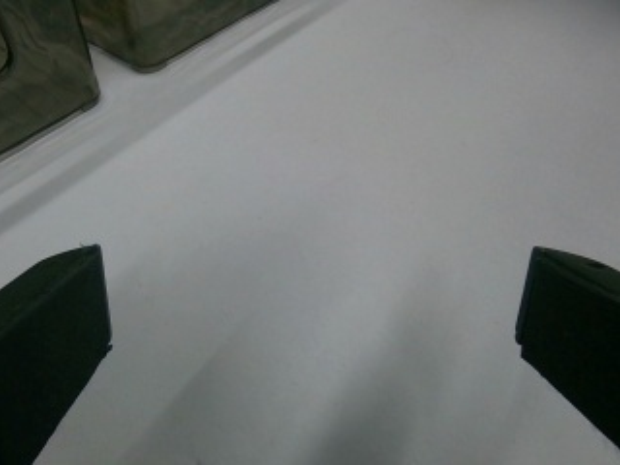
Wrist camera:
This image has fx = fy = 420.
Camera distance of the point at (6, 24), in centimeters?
Maybe 13.7 centimeters.
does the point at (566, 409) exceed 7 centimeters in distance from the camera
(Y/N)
Y
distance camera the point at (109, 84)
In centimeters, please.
The depth is 19.7 centimeters.
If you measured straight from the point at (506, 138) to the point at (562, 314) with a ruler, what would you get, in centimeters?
Approximately 15.2 centimeters.
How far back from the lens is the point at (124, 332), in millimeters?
Somewhere near 126 millimeters.
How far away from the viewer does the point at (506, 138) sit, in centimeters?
I'd estimate 21.0 centimeters.
